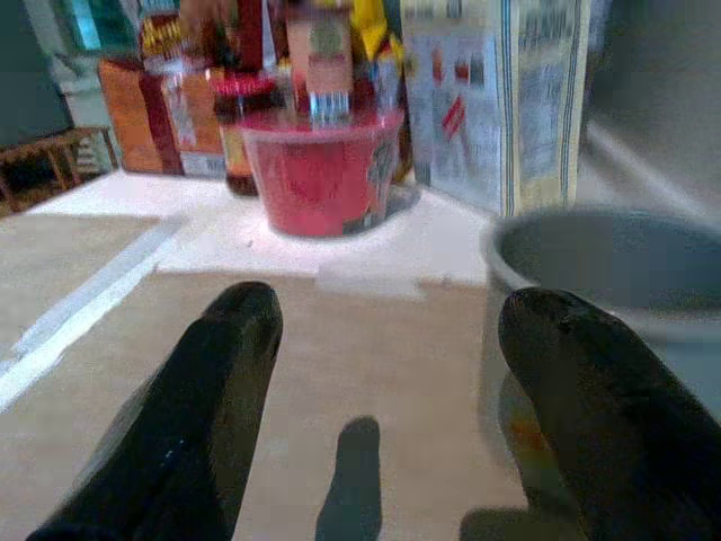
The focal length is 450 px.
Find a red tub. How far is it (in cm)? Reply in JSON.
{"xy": [321, 177], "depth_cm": 32.8}
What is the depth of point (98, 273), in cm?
32.1
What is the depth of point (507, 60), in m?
0.307
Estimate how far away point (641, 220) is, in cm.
16.5
